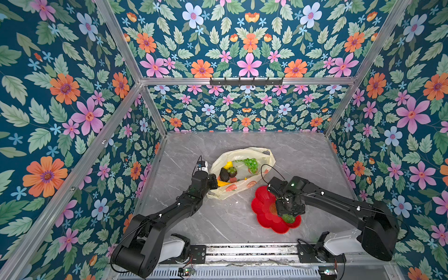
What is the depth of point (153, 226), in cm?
44.0
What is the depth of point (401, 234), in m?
0.71
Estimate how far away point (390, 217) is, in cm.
43.6
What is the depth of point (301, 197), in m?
0.56
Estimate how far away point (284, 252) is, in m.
0.77
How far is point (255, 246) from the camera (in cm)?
78.3
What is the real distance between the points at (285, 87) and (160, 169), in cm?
89.5
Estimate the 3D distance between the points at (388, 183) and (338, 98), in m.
0.55
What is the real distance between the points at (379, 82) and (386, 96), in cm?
8.5
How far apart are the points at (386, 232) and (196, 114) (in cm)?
106.5
